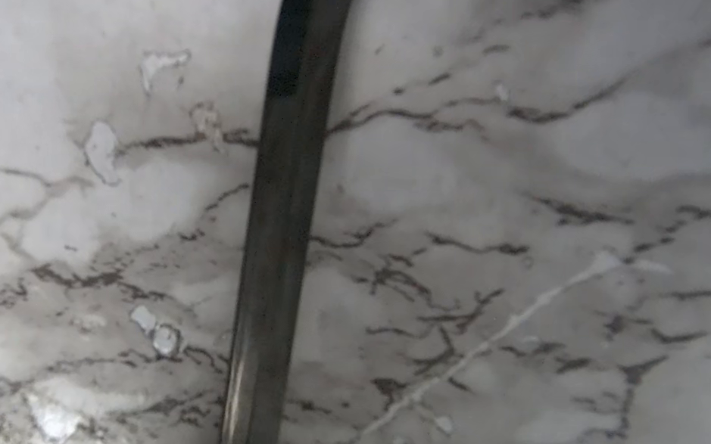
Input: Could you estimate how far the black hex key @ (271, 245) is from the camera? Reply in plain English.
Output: Relative to the camera, the black hex key @ (271, 245) sits at a depth of 3.3 in.
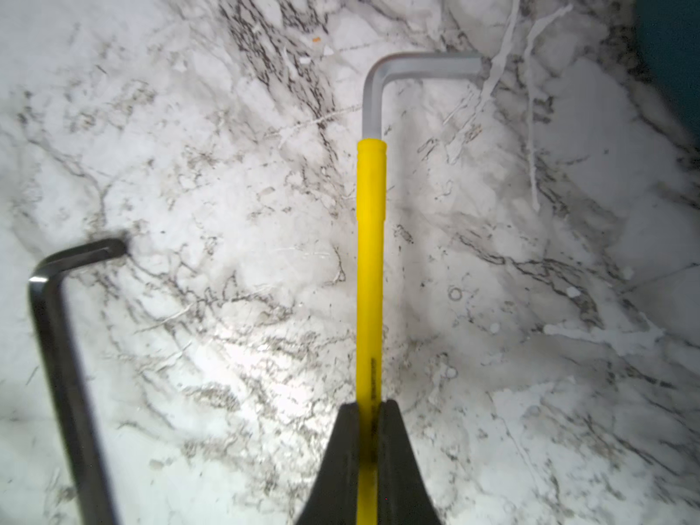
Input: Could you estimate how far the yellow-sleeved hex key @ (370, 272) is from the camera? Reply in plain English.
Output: Relative to the camera, the yellow-sleeved hex key @ (370, 272) sits at a depth of 3.4 in.
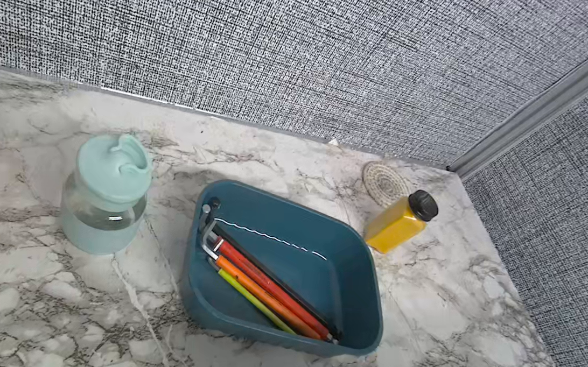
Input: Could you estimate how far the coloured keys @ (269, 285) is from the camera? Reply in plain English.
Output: Relative to the camera, the coloured keys @ (269, 285) sits at a depth of 17.0 in.
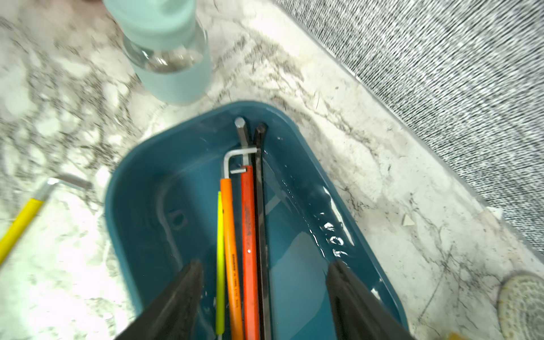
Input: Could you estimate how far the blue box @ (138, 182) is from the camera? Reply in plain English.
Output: Relative to the camera, the blue box @ (138, 182) sits at a depth of 6.6 in.
